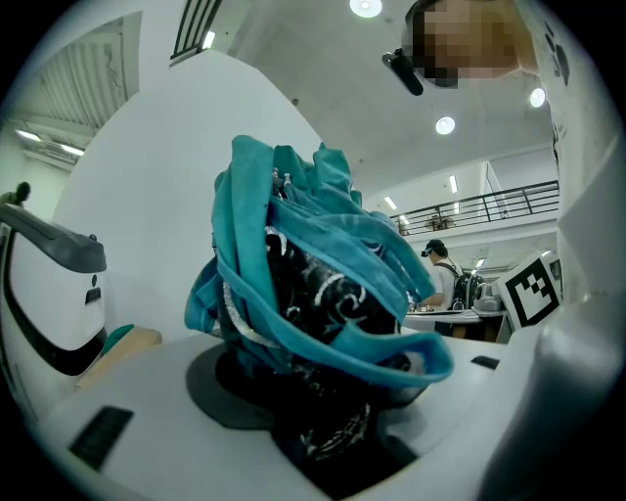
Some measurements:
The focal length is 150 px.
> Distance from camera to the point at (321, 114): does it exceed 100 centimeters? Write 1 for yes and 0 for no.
1
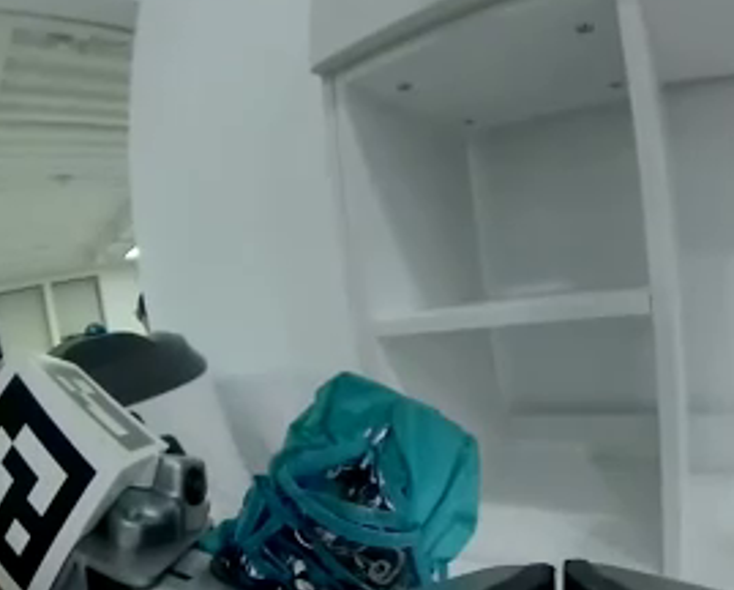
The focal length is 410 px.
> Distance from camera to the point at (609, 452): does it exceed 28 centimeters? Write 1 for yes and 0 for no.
1
